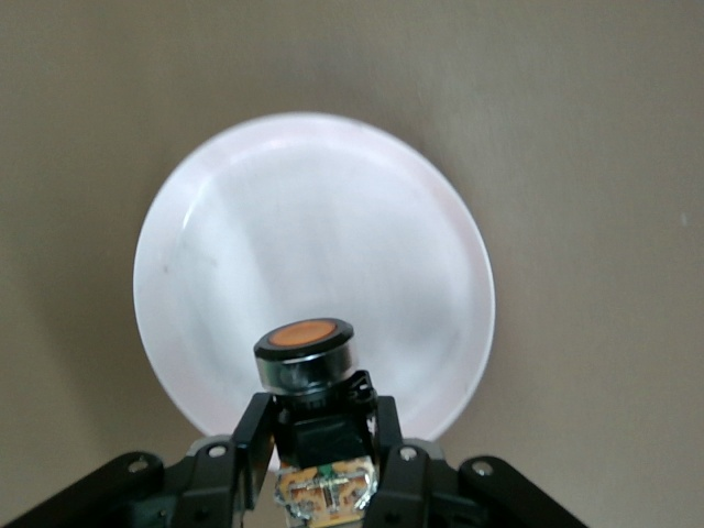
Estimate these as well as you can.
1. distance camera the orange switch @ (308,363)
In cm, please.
Looks like 13.4 centimeters.
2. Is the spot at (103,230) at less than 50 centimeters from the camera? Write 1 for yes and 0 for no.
1
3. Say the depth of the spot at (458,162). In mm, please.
Roughly 205 millimeters.
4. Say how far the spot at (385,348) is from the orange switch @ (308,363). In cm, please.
Best guess: 9.2 centimeters.
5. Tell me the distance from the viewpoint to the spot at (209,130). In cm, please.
It's about 22.2 centimeters away.
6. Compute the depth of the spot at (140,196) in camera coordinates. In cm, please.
Close to 23.5 centimeters.
